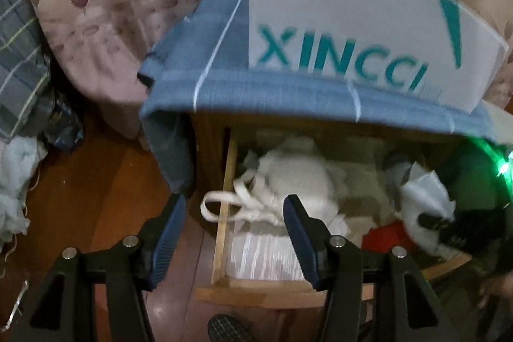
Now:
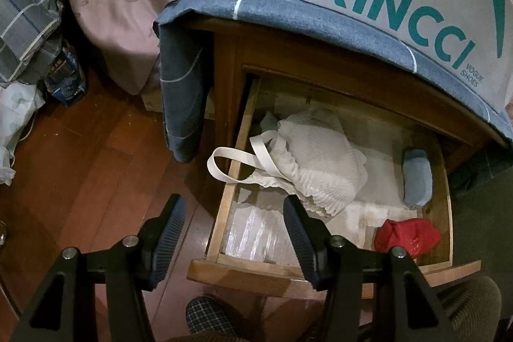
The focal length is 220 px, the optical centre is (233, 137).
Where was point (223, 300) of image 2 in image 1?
[240, 315]
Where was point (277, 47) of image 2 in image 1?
hidden
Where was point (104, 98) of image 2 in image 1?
[103, 143]
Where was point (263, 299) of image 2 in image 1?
[276, 314]
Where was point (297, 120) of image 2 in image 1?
[274, 156]
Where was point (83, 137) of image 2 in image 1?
[89, 182]
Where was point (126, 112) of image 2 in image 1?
[126, 154]
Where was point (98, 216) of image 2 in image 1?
hidden
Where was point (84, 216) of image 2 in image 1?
hidden
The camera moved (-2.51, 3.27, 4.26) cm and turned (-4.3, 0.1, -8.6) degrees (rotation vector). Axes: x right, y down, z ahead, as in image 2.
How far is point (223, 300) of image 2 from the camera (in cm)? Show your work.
Same point in image 1: (240, 315)
Lens distortion: too large to triangulate
Depth by eye ≈ 40.4 cm
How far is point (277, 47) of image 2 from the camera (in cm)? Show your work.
Same point in image 1: hidden, so can't triangulate
Depth by eye ≈ 18.1 cm
